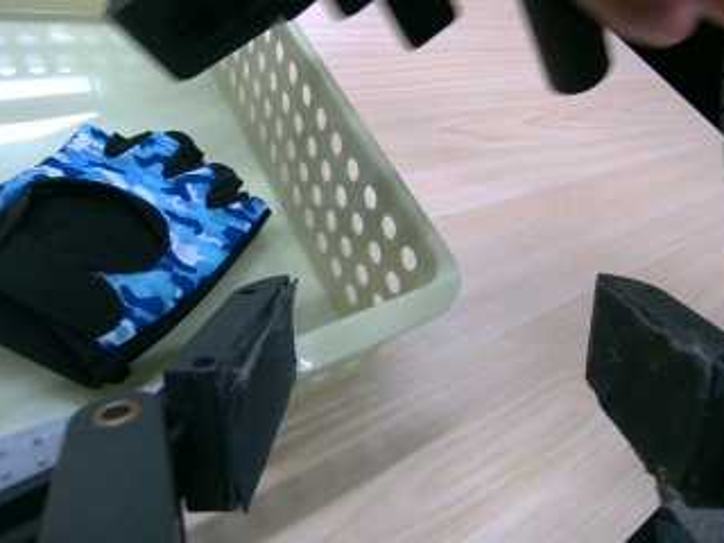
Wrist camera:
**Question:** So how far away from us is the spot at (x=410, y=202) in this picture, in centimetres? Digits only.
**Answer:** 17.5

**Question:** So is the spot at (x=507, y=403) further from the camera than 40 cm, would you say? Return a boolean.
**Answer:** false

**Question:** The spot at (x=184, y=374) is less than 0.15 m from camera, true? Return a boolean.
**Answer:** true

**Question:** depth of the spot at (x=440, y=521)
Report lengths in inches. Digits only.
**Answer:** 7.7

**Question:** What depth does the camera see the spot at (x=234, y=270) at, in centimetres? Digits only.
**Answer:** 23.4

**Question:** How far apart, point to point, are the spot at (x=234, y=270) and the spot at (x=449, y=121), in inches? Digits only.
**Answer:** 8.1

